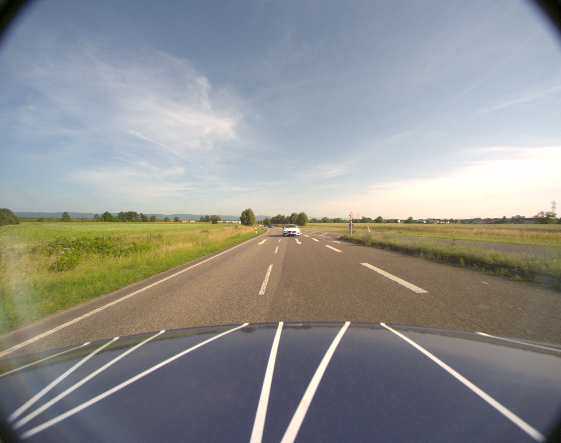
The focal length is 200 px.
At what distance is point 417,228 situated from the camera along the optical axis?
3774cm

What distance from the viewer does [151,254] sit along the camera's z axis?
10.8 m

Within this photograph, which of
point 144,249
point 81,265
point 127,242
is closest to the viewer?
point 81,265

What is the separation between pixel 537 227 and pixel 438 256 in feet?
137

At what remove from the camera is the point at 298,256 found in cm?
982

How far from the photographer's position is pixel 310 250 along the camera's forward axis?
11575mm

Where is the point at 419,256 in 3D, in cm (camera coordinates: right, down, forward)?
(583, 137, 833)

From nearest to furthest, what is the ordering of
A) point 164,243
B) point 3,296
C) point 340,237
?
point 3,296 < point 164,243 < point 340,237

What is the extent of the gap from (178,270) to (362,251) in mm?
9004

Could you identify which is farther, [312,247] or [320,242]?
[320,242]

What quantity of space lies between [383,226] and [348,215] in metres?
15.2

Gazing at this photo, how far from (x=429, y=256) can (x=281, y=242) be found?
10.6 meters

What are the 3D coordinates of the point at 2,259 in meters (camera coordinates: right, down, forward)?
(-10.39, 1.31, 7.35)

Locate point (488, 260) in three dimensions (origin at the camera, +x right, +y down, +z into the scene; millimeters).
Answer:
(6577, 1160, 6260)

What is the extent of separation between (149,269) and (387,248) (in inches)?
447

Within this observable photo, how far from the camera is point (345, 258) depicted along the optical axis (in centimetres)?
886

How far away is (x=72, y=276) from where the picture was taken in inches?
261

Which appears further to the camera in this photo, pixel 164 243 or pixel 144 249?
pixel 164 243

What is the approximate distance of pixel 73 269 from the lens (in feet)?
24.4

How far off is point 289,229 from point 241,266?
16441 millimetres

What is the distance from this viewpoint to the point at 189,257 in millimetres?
9350

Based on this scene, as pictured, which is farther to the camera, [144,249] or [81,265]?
[144,249]

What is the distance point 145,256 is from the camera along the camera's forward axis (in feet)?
33.9
